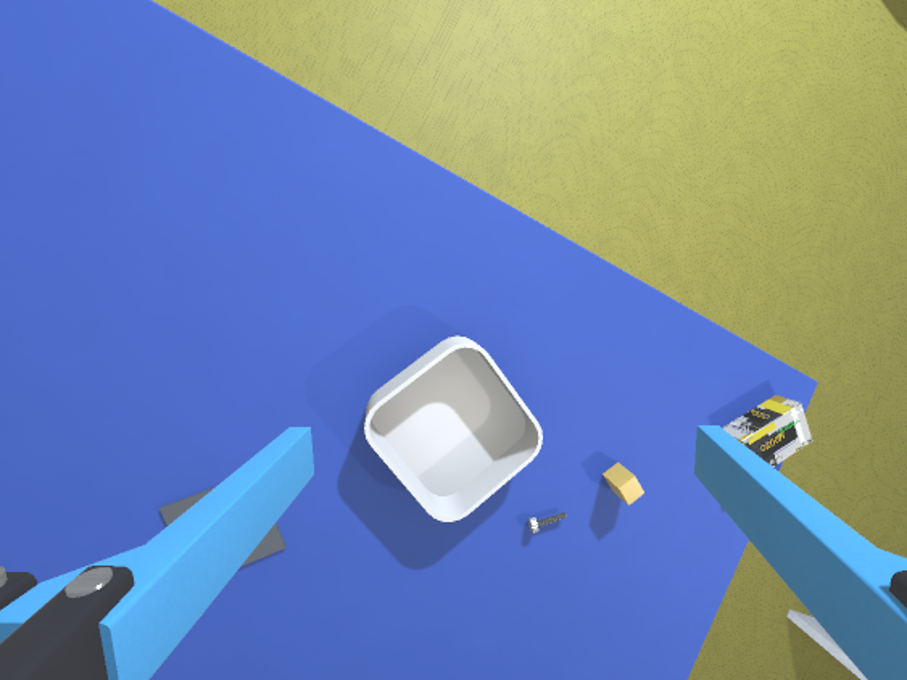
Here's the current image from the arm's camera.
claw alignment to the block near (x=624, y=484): 0.13 meters right / 0.19 meters down
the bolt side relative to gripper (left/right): right
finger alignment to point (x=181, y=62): 0.26 meters left / 0.20 meters up
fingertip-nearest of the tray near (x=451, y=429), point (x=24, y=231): the tray
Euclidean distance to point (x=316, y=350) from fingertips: 0.31 meters
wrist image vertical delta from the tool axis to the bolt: 0.24 meters down
